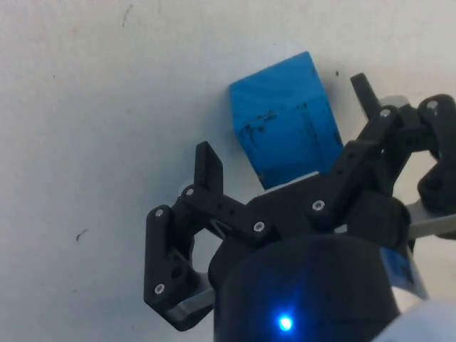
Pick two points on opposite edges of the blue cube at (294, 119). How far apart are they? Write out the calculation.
Physical size ≈ 4.8 cm
Edges: (239, 143), (329, 105)
Apparent size = √((329 - 239)² + (143 - 105)²) = 98 px
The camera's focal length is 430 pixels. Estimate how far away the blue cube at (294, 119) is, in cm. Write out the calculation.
Distance from the camera = focal length × physical size / apparent size = 430 × 4.8 / 98 = 21.1 cm
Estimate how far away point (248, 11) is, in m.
0.233
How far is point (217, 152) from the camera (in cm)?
28.9
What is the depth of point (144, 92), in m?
0.260
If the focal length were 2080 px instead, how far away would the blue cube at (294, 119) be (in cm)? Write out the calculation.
Distance from the camera = focal length × physical size / apparent size = 2080 × 4.8 / 98 = 101.9 cm
